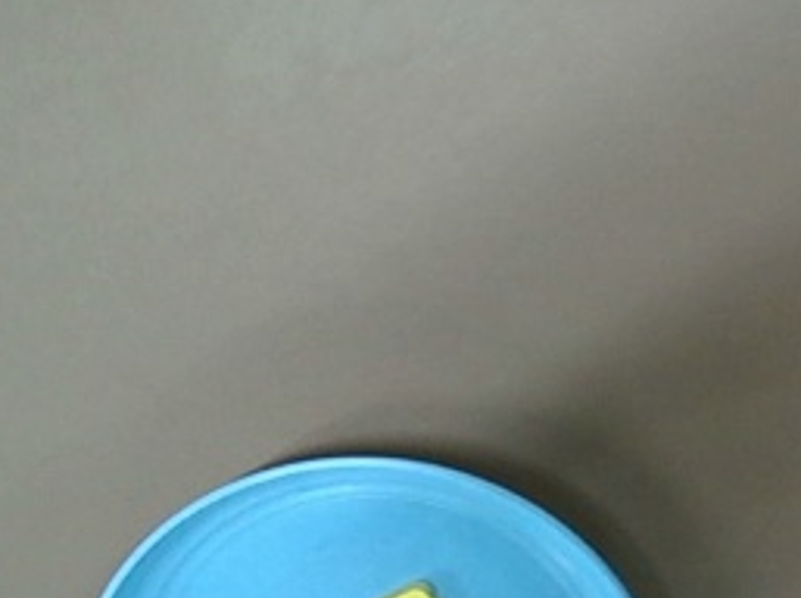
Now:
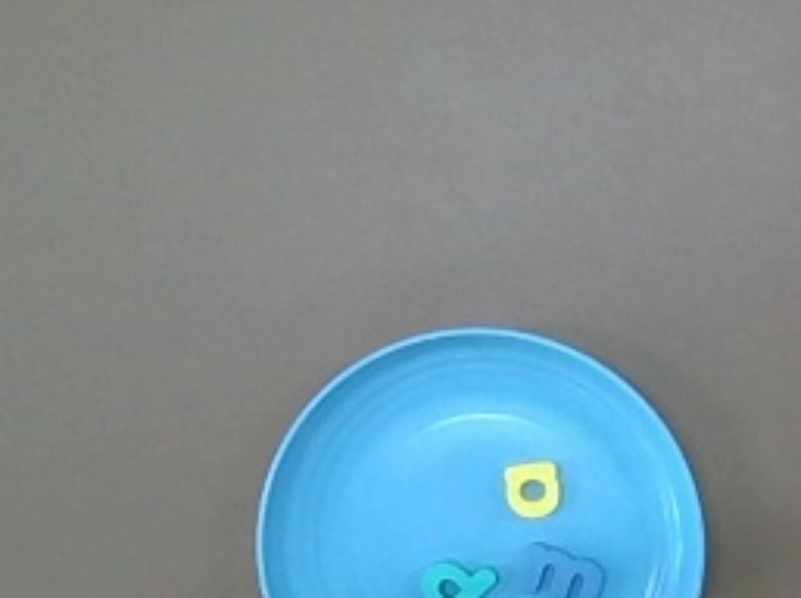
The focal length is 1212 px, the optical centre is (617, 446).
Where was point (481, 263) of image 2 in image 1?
[220, 374]
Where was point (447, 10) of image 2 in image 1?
[11, 59]
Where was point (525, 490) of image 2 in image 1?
out of view
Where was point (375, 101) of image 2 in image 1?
out of view
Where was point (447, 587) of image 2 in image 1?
out of view
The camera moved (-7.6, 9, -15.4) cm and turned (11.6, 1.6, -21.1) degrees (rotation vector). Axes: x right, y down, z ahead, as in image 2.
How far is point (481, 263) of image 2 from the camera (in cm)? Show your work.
In image 1: (220, 374)
Lens distortion: small
Corrected for the turn = (220, 374) rotated by (-11.6, -1.6, 21.1) degrees = (193, 469)
Disparity in x = 193 - 481 = -288 px
Pixels from centre = 193 - 617 = -424 px
Depth = (focal length * move right - pixels from centre * move ahead) / disparity = (1212 * (-7.6) - (-424) * (-15.4)) / (-288) = (-9211.2 - 6529.6) / (-288) = -15740.8 / (-288) = 54.7 cm
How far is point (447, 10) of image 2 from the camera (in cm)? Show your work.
In image 1: (11, 59)
Lens distortion: small
Corrected for the turn = (11, 59) rotated by (-11.6, -1.6, 21.1) degrees = (135, 122)
Disparity in x = 135 - 447 = -312 px
Pixels from centre = 135 - 617 = -482 px
Depth = (focal length * move right - pixels from centre * move ahead) / disparity = (1212 * (-7.6) - (-482) * (-15.4)) / (-312) = (-9211.2 - 7422.8) / (-312) = -16634 / (-312) = 53.3 cm
